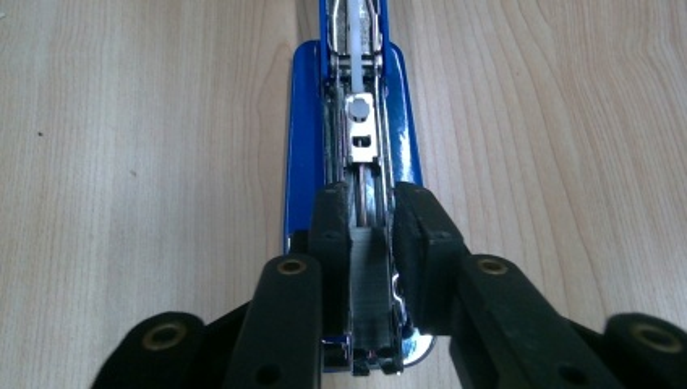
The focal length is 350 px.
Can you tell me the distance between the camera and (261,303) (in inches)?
2.38

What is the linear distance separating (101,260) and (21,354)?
41 mm

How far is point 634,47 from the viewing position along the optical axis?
0.171m

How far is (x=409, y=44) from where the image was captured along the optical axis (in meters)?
0.164

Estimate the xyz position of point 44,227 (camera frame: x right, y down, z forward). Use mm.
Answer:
(-118, 13, 138)

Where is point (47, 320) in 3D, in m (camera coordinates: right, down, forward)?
(-0.110, 0.047, 0.131)

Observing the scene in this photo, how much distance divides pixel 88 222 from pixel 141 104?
0.175ft

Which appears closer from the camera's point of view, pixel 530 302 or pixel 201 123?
pixel 530 302

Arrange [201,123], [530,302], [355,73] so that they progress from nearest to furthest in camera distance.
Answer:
1. [530,302]
2. [355,73]
3. [201,123]

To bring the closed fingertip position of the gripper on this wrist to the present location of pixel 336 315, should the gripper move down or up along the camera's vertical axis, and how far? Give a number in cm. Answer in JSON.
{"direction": "down", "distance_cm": 1.9}

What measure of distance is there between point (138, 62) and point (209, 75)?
3.2 centimetres

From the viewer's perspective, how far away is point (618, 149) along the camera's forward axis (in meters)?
0.159

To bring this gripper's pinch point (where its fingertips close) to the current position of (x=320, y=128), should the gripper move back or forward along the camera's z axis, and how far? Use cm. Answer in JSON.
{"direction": "forward", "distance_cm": 2.5}

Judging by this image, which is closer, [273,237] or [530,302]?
[530,302]

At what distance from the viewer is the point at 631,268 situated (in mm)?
148

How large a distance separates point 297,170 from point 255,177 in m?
0.021

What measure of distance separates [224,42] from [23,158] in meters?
0.095

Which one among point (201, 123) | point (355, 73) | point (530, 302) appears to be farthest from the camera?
point (201, 123)

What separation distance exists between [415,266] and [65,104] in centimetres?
16.1

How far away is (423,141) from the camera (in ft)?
0.508

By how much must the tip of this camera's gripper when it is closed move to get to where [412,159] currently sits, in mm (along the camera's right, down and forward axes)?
(19, -23, 29)

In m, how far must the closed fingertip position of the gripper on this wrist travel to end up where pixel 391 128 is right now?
0.048

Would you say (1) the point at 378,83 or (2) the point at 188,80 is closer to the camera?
(1) the point at 378,83

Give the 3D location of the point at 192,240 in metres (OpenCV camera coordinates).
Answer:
(-0.060, 0.018, 0.140)

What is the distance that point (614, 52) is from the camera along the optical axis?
169 mm

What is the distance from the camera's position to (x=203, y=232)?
14.1 centimetres

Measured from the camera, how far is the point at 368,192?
103mm
